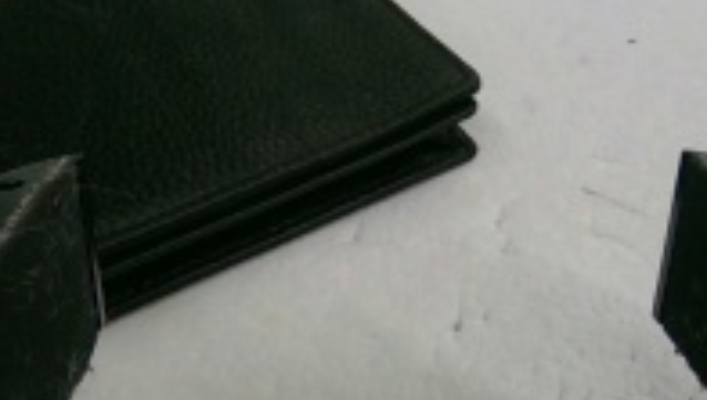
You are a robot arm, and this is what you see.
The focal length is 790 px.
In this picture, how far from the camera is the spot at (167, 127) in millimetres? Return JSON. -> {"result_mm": 151}
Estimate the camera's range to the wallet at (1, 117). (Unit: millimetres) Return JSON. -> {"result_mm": 153}
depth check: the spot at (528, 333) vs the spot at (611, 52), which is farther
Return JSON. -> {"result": "spot at (611, 52)"}
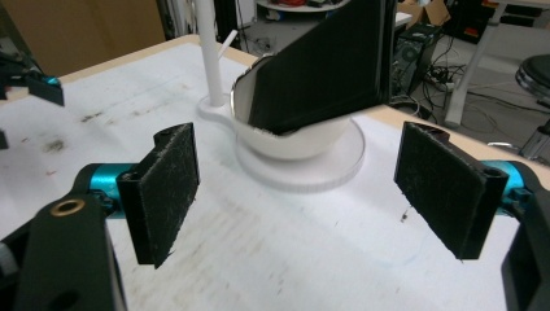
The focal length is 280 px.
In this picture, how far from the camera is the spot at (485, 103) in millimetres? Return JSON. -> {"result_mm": 1612}
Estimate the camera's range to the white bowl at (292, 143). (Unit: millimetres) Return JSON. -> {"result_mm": 278}
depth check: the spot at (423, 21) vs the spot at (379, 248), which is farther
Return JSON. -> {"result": "spot at (423, 21)"}
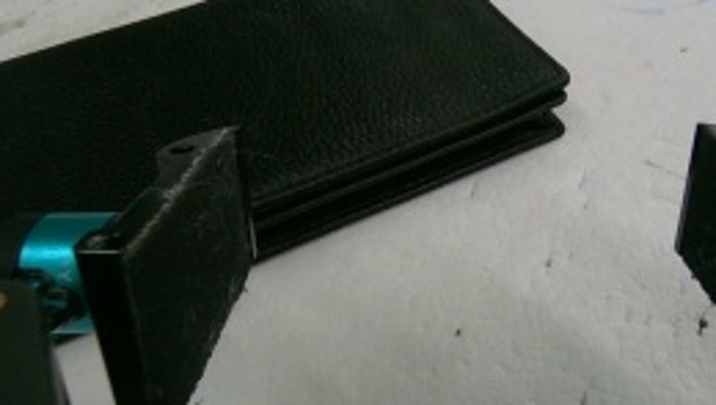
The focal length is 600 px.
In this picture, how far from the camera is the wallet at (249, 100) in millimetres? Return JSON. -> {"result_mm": 159}
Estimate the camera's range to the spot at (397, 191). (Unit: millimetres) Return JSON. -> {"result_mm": 153}
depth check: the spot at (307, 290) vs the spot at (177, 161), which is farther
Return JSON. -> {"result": "spot at (307, 290)"}
